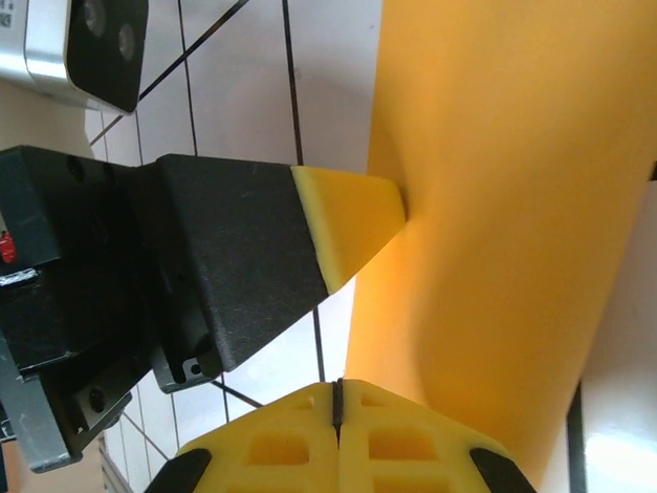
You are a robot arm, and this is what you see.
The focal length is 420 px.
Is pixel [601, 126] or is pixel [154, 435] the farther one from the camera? Pixel [154, 435]
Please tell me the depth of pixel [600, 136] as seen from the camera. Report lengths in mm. 91 millimetres
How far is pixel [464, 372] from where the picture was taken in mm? 124 millimetres
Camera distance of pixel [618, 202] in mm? 90 millimetres
